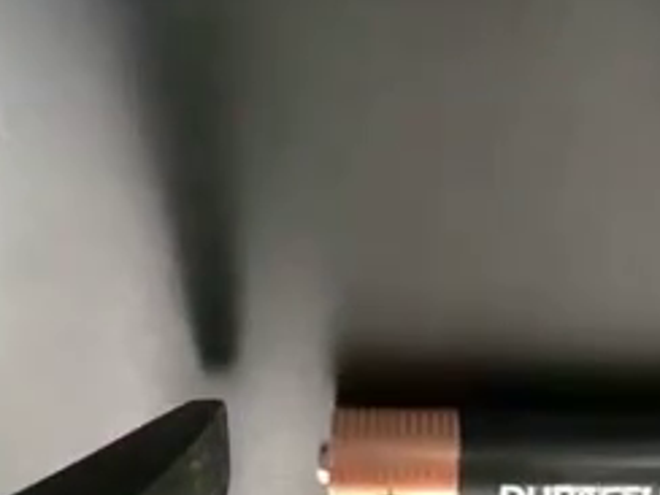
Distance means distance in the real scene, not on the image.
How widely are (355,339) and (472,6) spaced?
0.045 m

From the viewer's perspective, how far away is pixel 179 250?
0.297ft

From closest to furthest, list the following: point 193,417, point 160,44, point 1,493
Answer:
point 160,44 → point 193,417 → point 1,493

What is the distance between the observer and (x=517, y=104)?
74 mm

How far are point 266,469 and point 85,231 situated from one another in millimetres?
54

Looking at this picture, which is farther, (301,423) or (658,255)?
(301,423)

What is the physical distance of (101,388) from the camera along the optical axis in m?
0.111

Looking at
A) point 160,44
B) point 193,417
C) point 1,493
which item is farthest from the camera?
point 1,493

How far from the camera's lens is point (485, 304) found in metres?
0.094

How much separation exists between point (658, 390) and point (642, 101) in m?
0.047

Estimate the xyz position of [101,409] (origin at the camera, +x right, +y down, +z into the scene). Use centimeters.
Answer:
(-2.9, 2.1, 11.5)

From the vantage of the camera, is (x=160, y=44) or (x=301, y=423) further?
(x=301, y=423)

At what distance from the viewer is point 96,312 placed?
99 mm

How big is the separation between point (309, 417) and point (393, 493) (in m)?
0.015

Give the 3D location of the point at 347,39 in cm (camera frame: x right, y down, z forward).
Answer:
(0.2, -1.6, 7.1)

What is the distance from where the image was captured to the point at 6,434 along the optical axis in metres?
0.121

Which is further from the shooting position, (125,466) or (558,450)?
(558,450)

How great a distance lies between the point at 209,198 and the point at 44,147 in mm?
15

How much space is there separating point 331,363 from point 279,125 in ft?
0.123

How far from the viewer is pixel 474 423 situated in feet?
0.362

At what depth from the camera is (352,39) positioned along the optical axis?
0.071 m

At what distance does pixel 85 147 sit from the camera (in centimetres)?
8.0

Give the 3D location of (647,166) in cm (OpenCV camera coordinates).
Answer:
(2.9, -0.7, 7.8)
